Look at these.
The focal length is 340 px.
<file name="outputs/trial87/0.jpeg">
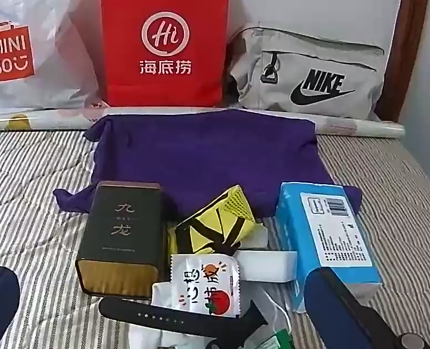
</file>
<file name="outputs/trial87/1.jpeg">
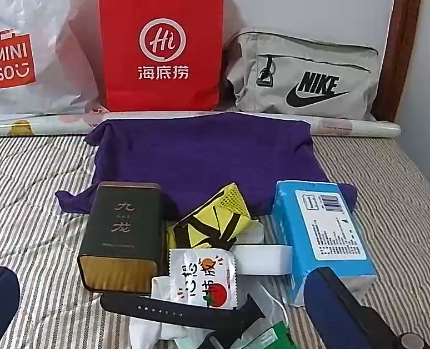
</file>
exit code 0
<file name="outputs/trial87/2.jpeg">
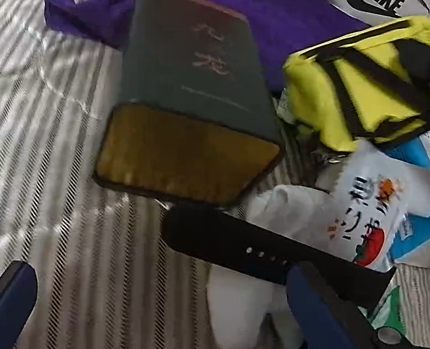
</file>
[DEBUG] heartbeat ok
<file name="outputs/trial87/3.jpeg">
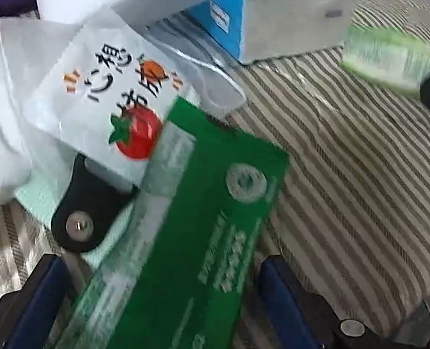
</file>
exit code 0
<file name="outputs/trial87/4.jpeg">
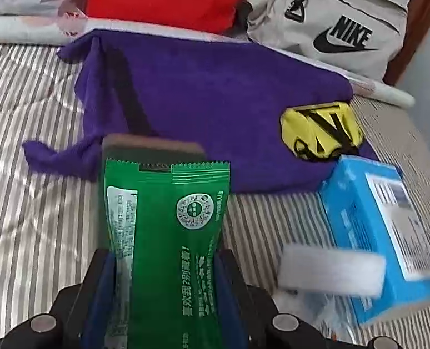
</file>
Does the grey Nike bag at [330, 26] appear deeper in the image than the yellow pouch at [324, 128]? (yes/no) yes
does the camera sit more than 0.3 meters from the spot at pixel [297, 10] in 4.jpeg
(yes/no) yes
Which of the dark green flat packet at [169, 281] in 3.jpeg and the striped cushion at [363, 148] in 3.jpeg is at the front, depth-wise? The dark green flat packet, by the look of it.
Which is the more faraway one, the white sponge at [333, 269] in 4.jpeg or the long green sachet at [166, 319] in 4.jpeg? Looks like the white sponge.
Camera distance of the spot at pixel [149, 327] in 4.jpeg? Around 0.101 meters.
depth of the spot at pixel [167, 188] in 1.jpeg It's roughly 0.487 meters from the lens.
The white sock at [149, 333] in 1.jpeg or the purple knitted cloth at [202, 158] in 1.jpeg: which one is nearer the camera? It looks like the white sock is nearer.
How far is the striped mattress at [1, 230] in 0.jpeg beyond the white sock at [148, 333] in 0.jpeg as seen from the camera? Around 0.099 meters, I think.
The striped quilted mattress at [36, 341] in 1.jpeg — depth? 0.276 meters.
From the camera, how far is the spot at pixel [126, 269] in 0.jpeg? 0.300 meters, roughly.
